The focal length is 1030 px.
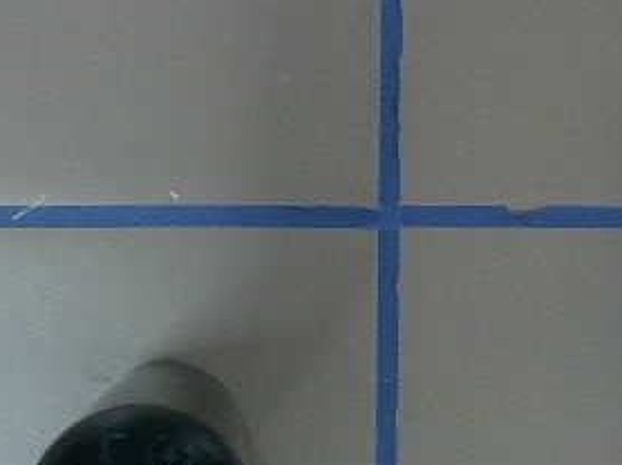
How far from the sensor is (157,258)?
464 mm

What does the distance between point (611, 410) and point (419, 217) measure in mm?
126

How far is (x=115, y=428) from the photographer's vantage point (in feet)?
1.021

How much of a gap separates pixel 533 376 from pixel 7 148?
25.9 centimetres

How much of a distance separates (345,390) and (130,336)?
10.0 centimetres

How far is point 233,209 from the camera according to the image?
466 mm

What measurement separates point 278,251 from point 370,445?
0.098 m

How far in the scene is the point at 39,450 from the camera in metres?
0.459

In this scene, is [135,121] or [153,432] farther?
[135,121]

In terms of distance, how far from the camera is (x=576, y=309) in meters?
0.478

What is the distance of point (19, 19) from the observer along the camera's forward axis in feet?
1.511

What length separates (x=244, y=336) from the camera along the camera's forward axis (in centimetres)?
46.6

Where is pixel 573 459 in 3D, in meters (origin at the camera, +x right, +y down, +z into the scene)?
(0.121, 0.105, 0.477)

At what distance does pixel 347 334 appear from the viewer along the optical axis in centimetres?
47.0

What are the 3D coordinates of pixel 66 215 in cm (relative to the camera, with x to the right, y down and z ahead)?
(-10.9, -0.7, 46.1)

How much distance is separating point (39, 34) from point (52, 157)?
0.179ft

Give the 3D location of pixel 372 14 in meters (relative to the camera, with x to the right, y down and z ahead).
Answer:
(0.028, -0.098, 0.472)

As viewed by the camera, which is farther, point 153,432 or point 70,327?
point 70,327

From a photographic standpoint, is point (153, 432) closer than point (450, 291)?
Yes

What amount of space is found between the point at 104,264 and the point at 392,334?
134mm

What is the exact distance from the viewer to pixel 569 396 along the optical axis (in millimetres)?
477
